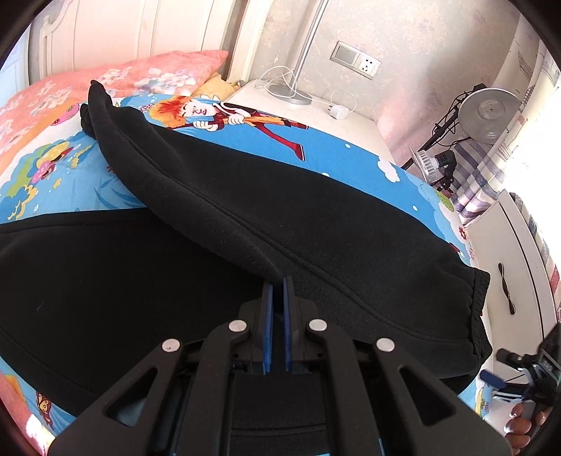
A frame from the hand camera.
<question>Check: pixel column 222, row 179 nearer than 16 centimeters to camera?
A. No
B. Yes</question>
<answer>A.</answer>
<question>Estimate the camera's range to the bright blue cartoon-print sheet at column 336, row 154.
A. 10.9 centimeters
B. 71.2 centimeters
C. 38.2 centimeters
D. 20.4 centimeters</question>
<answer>C.</answer>
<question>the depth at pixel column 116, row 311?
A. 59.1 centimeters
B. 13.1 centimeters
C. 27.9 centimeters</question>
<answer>B.</answer>
